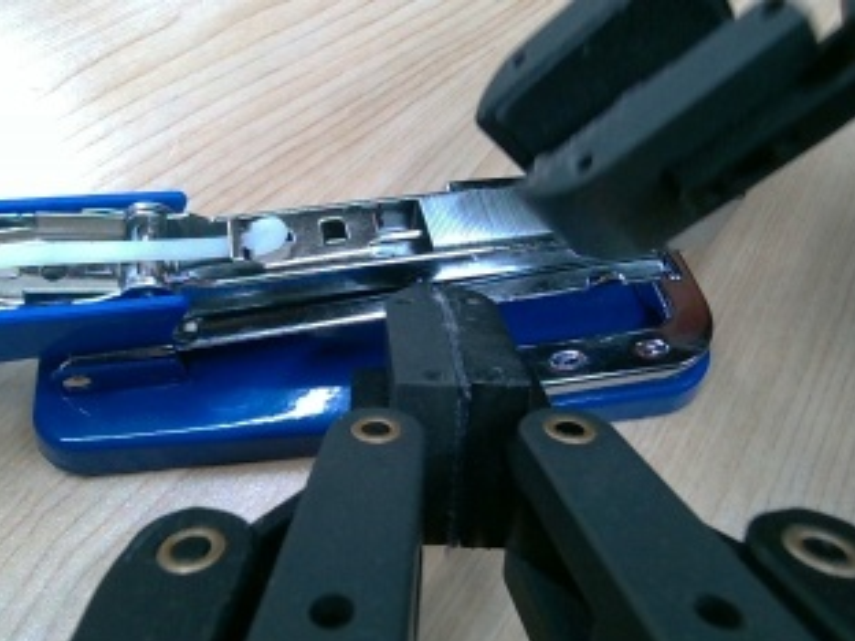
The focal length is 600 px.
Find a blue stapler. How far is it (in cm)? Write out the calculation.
Location: (195, 321)
Endpoints: (246, 215), (258, 459)
Size in pixels = √((258 - 246)² + (459 - 215)²) = 244 px
True size ≈ 4.3 cm
Depth = focal length · true size / size in pixels = 600 · 4.3 / 244 = 10.6 cm
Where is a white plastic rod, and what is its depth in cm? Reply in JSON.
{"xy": [31, 253], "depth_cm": 9.4}
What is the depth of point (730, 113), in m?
0.075
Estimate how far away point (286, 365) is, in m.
0.110
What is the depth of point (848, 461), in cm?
12.2
